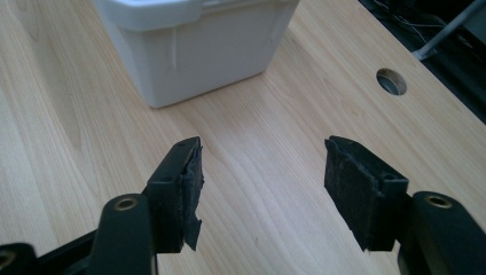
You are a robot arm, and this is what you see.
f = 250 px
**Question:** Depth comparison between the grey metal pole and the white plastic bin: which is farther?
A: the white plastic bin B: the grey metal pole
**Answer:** B

